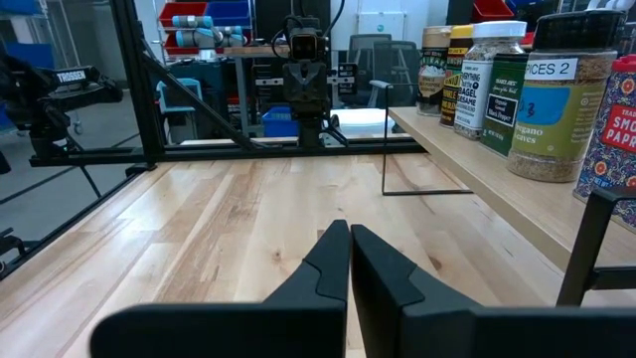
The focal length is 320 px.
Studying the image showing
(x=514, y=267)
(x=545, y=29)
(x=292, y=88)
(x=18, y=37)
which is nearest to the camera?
(x=545, y=29)

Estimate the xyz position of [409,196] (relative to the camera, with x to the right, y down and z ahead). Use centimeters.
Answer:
(15.5, 2.5, 54.5)

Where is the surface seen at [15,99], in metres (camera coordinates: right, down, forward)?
(-0.637, -0.172, 0.667)

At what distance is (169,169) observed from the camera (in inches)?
27.31

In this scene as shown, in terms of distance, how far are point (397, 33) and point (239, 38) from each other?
242.4 cm

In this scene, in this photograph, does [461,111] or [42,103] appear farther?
[42,103]

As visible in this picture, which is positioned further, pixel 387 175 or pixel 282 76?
pixel 387 175

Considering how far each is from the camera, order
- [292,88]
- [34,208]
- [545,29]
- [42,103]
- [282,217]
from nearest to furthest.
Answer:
1. [545,29]
2. [282,217]
3. [292,88]
4. [42,103]
5. [34,208]

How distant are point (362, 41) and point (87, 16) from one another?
11.570ft

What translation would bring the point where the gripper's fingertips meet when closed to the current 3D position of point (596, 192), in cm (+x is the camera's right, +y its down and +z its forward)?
(10.2, -1.4, 1.9)

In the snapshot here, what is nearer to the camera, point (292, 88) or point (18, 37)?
point (292, 88)

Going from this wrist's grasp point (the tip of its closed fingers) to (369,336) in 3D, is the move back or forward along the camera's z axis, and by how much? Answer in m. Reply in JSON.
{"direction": "back", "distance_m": 0.030}

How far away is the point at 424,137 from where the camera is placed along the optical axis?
0.34 meters

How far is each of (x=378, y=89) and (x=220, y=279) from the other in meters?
2.63

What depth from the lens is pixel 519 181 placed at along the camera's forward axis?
220 mm

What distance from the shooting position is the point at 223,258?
1.300 ft

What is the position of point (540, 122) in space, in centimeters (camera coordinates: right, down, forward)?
(14.5, -3.9, 20.9)

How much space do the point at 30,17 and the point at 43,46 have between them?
1.658 ft

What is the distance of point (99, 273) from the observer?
0.37 meters

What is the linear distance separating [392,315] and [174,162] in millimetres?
759

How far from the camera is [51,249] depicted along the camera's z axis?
0.42m

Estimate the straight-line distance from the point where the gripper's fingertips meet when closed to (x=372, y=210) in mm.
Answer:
401

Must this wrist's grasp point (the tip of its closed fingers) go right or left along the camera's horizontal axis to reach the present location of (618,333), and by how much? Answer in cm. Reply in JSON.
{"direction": "right", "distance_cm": 2.2}

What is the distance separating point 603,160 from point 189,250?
16.36 inches

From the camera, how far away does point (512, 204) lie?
0.19 m

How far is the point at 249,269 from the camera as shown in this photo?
37.2 centimetres

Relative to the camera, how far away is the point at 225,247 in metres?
0.42
